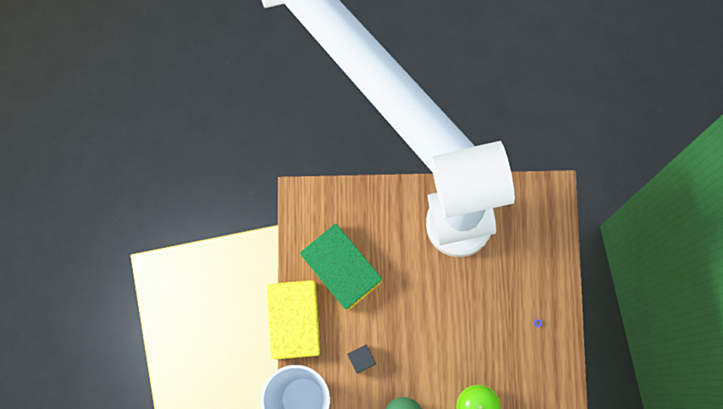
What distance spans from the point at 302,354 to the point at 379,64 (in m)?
0.447

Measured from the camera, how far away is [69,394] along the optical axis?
7.811 feet

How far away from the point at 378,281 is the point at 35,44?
1422 mm

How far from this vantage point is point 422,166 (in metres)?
2.430

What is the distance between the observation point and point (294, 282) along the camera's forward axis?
148.2 centimetres

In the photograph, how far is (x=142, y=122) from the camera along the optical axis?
8.151 ft

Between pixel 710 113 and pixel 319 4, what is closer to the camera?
pixel 319 4

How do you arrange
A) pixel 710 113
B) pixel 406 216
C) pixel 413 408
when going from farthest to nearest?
pixel 710 113 > pixel 406 216 > pixel 413 408

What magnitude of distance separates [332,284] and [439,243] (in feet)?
0.562

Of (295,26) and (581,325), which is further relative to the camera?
(295,26)

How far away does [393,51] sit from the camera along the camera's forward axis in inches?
97.74

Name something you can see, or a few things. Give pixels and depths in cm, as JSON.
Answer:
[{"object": "block", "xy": [361, 359], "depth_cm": 145.9}]

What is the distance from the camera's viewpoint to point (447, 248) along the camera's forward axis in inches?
58.04

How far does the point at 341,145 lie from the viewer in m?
2.449

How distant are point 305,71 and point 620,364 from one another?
3.229ft

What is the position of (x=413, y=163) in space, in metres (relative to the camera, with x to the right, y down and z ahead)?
(0.121, -0.096, 2.433)

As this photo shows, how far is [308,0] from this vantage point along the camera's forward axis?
131.7 cm

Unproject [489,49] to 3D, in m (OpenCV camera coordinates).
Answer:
(0.301, -0.363, 2.471)
